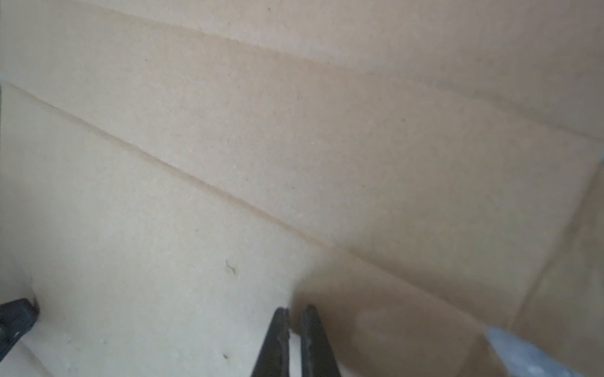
the point at <536, 259> further from lens than the point at <144, 176>
(A) Yes
(B) No
Answer: B
So how far away from us is the point at <196, 114> in this picture?
(A) 7 cm
(B) 3 cm
(C) 4 cm
(D) 10 cm
Answer: D
Is the point at <60, 269> further away from the camera than the point at <544, 141>?
(A) No
(B) Yes
Answer: B
I need to know which of the point at <39, 51> and the point at <16, 203> is farther from the camera.
(A) the point at <16, 203>
(B) the point at <39, 51>
Answer: A
How far would I have to move to get from the point at <144, 176> to the point at <196, 114> in a straight line? Roughly is fine.
Answer: 4 cm
